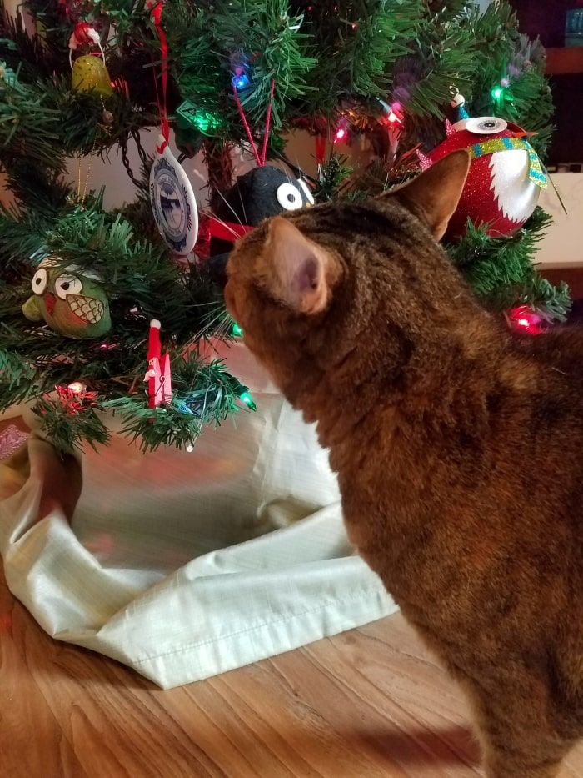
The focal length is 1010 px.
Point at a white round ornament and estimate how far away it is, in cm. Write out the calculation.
Pixel: (173, 201)
Edge pixels: (159, 135), (185, 253)
Span in pixels = √((185 − 159)² + (253 − 135)²) = 121 px
Actual span ≈ 7.4 cm
Distance from the camera = focal length × actual span / span in pixels = 1010 × 7.4 / 121 = 61.8 cm
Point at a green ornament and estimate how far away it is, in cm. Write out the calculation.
Pixel: (68, 301)
Edge pixels: (32, 277), (110, 327)
Span in pixels = √((110 − 32)² + (327 − 277)²) = 93 px
Actual span ≈ 5.6 cm
Distance from the camera = focal length × actual span / span in pixels = 1010 × 5.6 / 93 = 60.8 cm
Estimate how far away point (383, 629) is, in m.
0.700
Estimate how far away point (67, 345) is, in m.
0.652
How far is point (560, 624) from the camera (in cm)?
50.5
